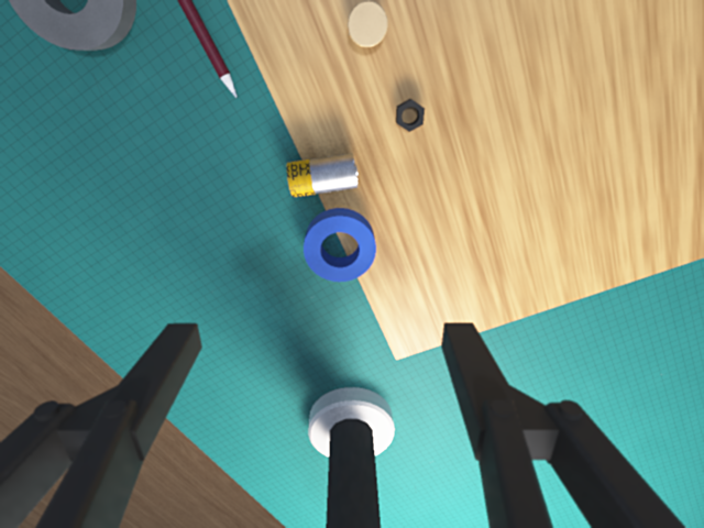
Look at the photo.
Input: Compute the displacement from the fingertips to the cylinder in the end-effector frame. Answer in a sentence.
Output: The TCP reaches the cylinder after a tool-frame translation of 0.019m to the right, 0.094m up and 0.197m forward.
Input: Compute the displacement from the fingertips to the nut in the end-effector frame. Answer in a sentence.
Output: The TCP reaches the nut after a tool-frame translation of 0.057m to the right, 0.035m up and 0.213m forward.
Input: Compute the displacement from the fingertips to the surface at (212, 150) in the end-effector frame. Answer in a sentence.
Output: The TCP reaches the surface at (212, 150) after a tool-frame translation of 0.097m to the left, 0.012m up and 0.220m forward.
